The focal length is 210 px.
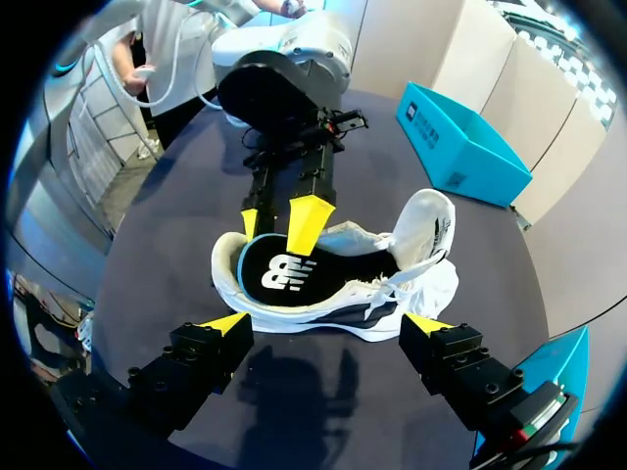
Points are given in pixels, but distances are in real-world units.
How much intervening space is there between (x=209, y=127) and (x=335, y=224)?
43.9cm

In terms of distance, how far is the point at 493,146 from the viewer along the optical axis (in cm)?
45.2

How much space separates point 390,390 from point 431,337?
0.638ft

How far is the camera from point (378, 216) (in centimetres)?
33.1

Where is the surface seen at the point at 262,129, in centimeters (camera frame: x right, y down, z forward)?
(-6.0, -10.3, 16.5)

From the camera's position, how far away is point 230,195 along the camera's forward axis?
0.313 m

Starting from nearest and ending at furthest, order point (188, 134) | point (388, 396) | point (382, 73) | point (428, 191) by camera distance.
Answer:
point (428, 191) < point (388, 396) < point (188, 134) < point (382, 73)

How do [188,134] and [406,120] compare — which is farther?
[406,120]

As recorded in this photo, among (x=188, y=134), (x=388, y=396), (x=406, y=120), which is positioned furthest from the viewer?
(x=406, y=120)

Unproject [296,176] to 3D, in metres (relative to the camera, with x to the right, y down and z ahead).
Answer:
(-0.054, -0.114, 0.353)

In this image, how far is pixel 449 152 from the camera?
33.8 centimetres

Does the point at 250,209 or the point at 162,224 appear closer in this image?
the point at 250,209

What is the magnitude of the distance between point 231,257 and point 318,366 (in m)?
0.159

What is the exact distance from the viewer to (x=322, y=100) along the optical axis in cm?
14.7

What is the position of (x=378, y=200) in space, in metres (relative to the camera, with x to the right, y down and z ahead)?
(0.091, -0.072, 0.351)

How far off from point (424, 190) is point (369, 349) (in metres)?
0.191

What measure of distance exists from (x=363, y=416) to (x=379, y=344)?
98 mm

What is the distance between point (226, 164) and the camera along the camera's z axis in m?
0.352

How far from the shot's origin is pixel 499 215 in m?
0.407

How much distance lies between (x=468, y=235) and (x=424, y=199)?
0.980 ft

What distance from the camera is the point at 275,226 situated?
29.5 cm

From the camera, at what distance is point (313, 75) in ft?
0.450

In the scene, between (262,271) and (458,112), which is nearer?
(262,271)
